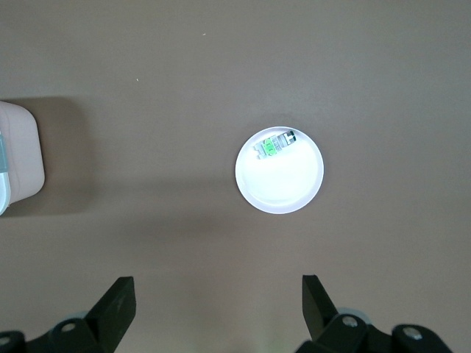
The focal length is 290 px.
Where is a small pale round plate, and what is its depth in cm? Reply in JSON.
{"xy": [280, 183], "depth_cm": 61.6}
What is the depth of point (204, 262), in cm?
64.8
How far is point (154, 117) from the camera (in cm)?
60.6
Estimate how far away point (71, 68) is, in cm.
59.6
